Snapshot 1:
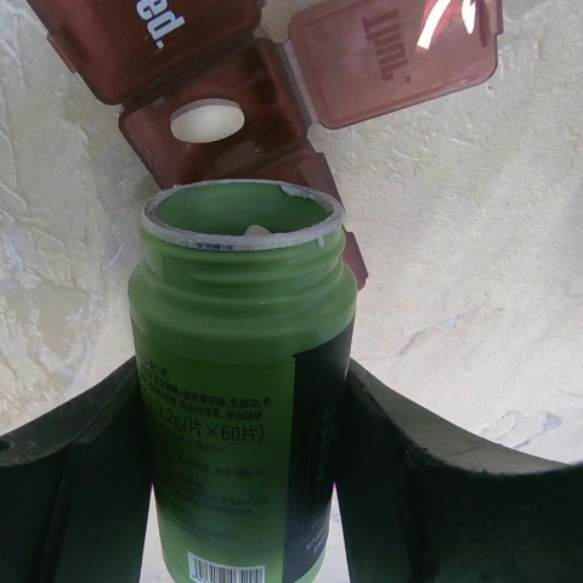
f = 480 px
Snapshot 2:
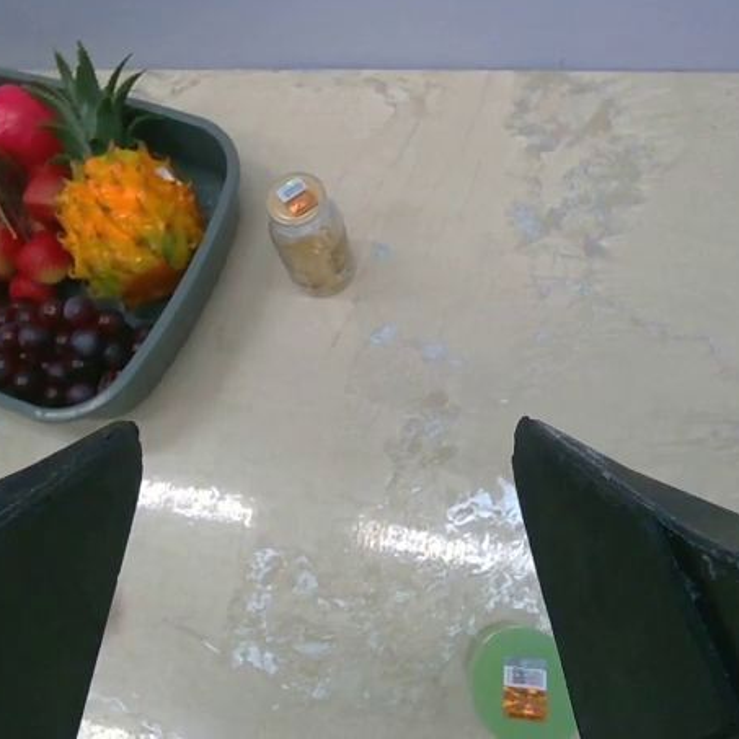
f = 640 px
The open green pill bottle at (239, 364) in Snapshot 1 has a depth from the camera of 8.6 centimeters.
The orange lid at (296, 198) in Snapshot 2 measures 3.7 centimeters across.
